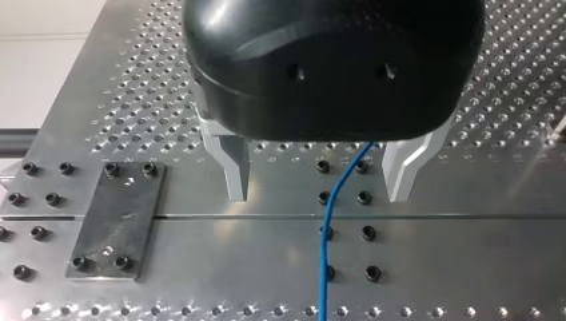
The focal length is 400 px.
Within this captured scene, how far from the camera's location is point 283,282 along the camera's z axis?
27.3 centimetres

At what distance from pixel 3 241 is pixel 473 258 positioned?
1.106ft

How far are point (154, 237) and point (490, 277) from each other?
0.235m

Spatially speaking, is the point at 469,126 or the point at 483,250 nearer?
the point at 483,250

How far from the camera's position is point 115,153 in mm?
347

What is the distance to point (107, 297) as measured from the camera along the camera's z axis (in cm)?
27.2

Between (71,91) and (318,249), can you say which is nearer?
(318,249)

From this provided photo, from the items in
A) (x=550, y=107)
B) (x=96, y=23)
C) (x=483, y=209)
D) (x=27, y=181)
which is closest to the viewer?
(x=483, y=209)

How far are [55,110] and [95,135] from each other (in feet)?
0.192

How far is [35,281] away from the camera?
280mm

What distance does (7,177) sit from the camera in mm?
361

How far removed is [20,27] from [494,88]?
1774 millimetres

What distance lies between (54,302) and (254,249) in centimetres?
13.6

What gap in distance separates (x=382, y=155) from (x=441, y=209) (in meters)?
0.063

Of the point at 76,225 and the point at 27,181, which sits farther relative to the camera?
the point at 27,181

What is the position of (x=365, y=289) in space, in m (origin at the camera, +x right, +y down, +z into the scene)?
(0.051, 0.077, 0.268)

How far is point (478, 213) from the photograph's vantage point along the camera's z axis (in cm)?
30.0

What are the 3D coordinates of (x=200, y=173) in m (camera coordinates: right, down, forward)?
(-0.071, 0.000, 0.331)

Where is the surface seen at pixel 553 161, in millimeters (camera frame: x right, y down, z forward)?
(213, -10, 326)

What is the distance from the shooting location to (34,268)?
11.25 inches

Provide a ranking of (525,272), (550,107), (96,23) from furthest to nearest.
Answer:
1. (96,23)
2. (550,107)
3. (525,272)

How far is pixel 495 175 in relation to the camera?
1.048 feet

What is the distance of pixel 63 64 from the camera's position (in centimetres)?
151.7
